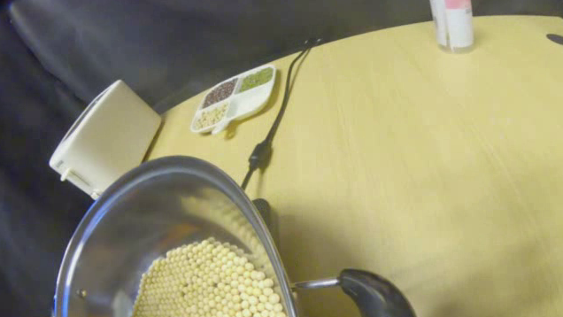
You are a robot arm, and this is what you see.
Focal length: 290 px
Would the bottle at (451, 8) be more than 200 mm from the camera in this shot? yes
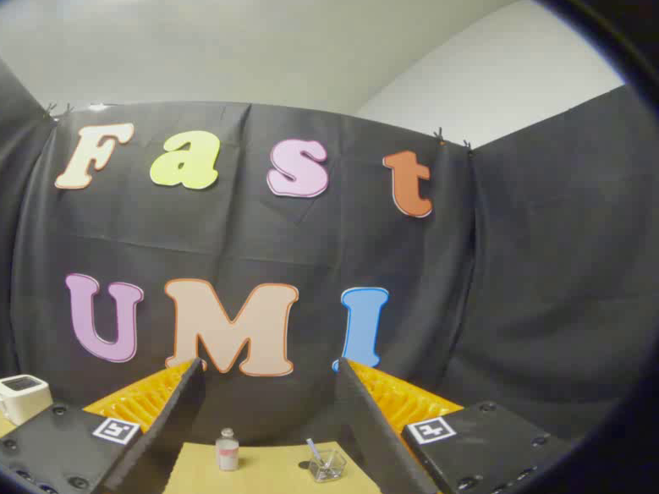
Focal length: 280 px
Would pixel (273, 136) be more than 2000 mm from the camera in this shot? no
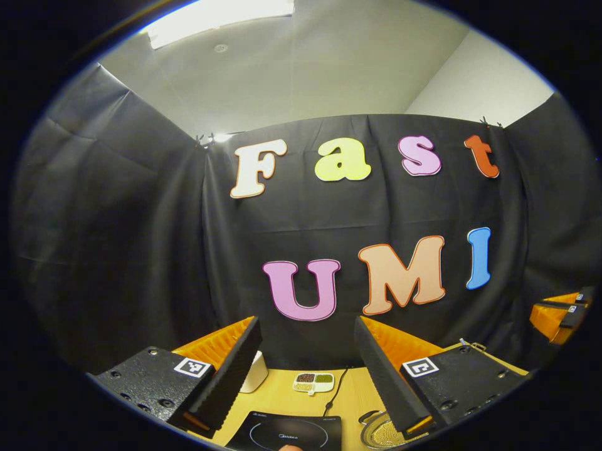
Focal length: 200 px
Would pixel (389, 179) be more than 1400 mm from the camera in this shot? no
